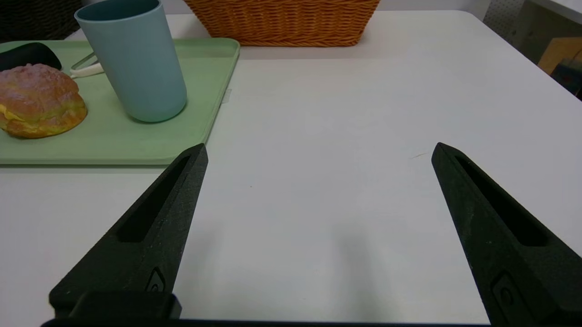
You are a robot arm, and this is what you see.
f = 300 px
Pixel (134, 60) sits 25.4cm from the camera.
The distance separating pixel (102, 189) and pixel (474, 285) is roughly 28.7cm.
The distance of pixel (440, 133) from pixel (387, 290) is about 17.6cm.
